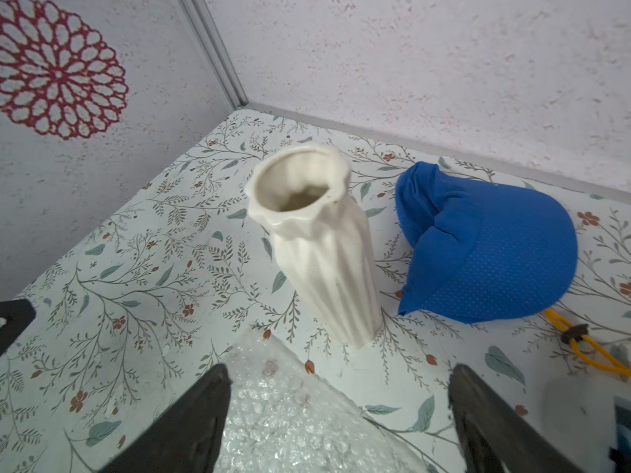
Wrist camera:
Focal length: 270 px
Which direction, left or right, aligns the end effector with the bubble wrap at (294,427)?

Left!

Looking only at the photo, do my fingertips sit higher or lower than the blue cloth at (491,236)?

The fingertips are lower in the photo.

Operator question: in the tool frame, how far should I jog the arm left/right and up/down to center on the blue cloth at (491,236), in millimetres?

The alignment correction needed for the blue cloth at (491,236) in the gripper frame is 139 mm to the right and 29 mm down.

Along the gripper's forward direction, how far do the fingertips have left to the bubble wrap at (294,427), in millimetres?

Approximately 70 mm.

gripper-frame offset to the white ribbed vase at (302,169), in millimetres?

Go 22 mm to the left, 49 mm up and 82 mm forward.

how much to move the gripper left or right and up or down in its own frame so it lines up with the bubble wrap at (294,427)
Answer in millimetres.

The sideways and vertical offset from the gripper's axis to the bubble wrap at (294,427) is 40 mm to the left and 154 mm down.

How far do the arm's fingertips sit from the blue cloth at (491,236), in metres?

0.213 m away.

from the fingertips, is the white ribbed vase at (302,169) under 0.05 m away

no

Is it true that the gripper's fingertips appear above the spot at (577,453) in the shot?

Yes.

